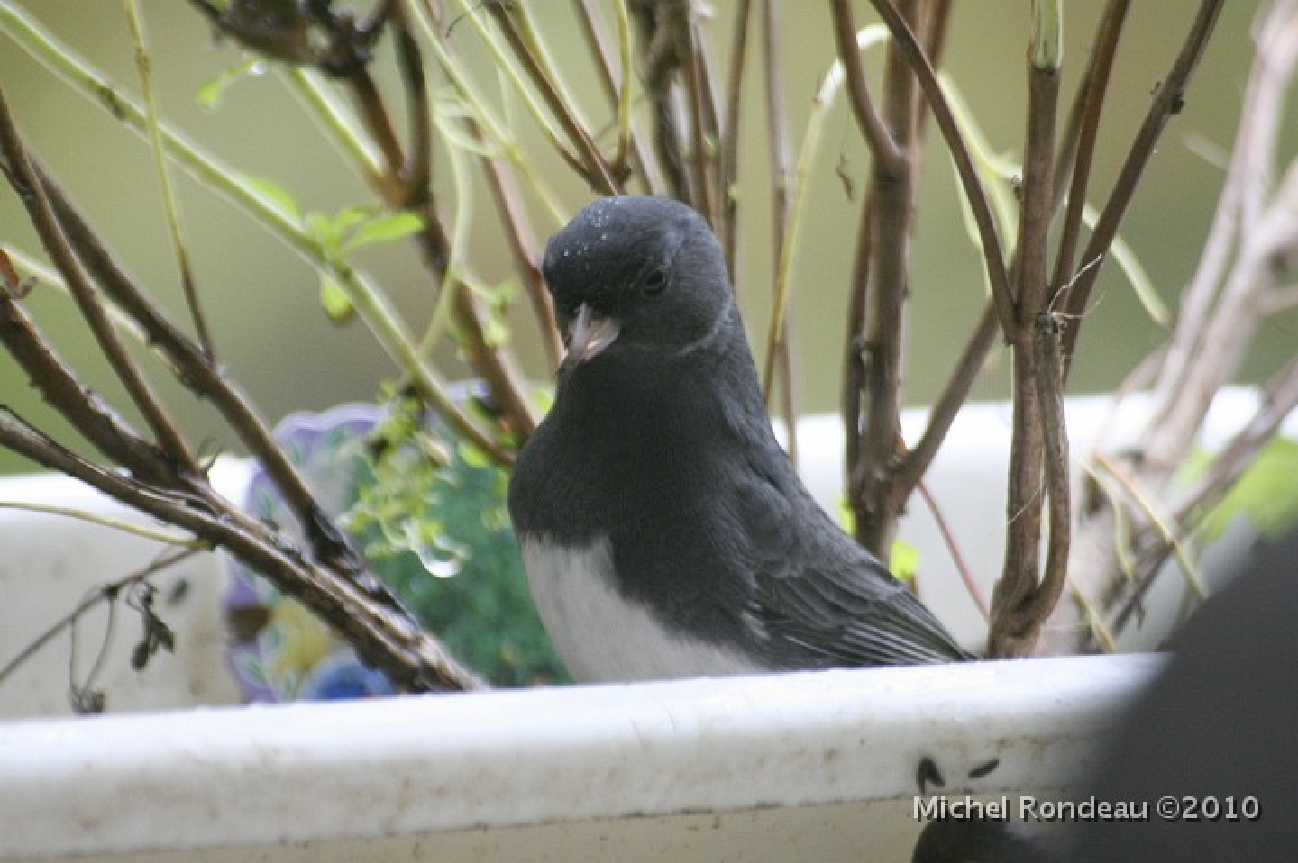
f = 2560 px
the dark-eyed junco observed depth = 0.405 m.
